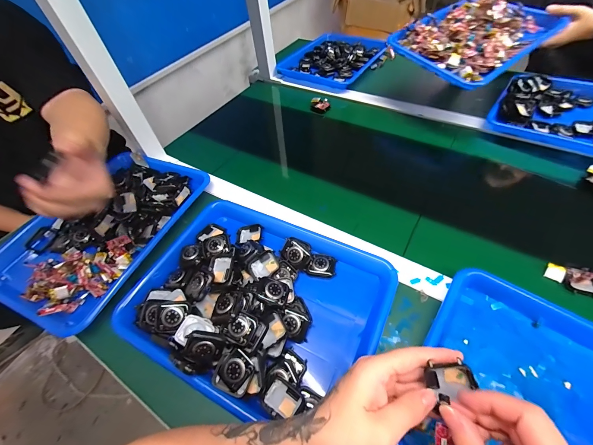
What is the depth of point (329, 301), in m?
0.346
